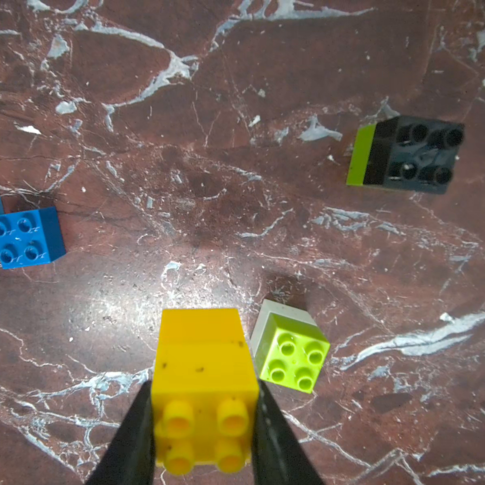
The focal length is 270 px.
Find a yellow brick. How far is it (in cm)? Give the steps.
Location: (204, 382)
Edges: (151, 392), (258, 390)
Size in pixels = √((258 - 151)² + (392 - 390)²) = 107 px
True size ≈ 3.1 cm
Depth = focal length × true size / size in pixels = 270 × 3.1 / 107 = 7.8 cm
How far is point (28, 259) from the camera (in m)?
0.167
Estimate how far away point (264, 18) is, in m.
0.158
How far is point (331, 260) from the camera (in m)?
0.183
